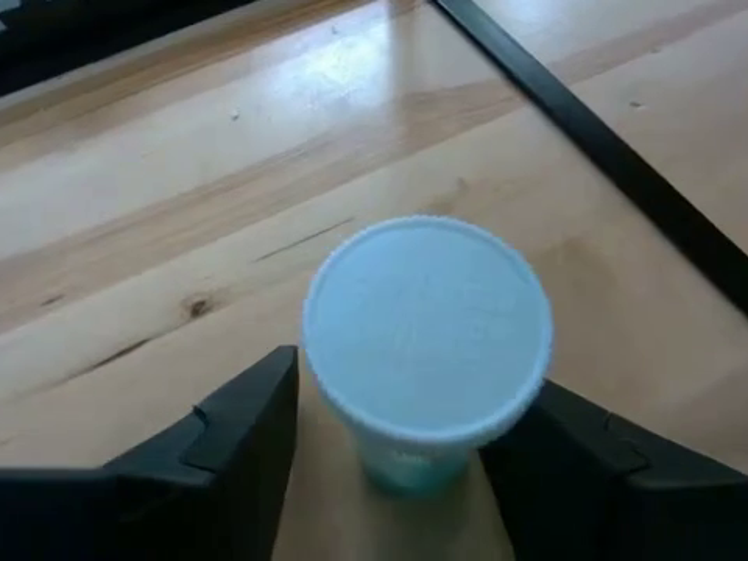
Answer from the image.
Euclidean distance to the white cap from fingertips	1.5 in
